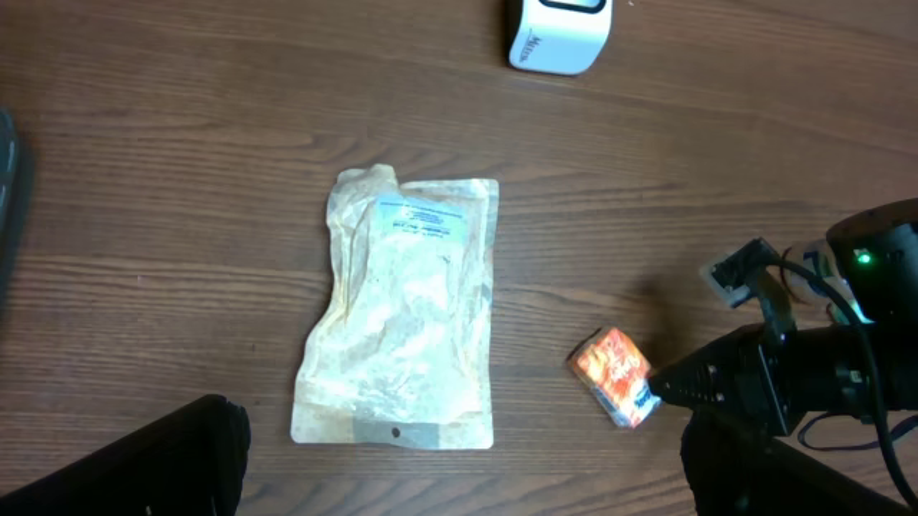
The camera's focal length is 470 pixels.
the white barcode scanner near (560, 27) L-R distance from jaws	right 9.0 cm
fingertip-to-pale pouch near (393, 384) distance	27.3 cm
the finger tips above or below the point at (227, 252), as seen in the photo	below
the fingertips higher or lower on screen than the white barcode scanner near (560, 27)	lower
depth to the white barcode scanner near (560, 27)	42.5 cm
